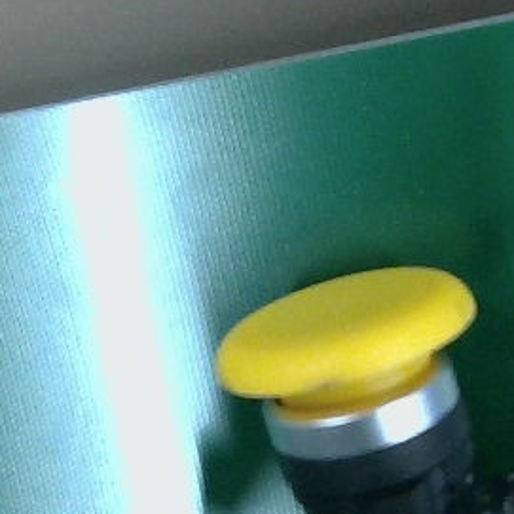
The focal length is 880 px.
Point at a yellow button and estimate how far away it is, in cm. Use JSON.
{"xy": [355, 338], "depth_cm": 13.1}
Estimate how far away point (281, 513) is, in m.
0.16
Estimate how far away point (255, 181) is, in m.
0.15
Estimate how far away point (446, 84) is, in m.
0.14
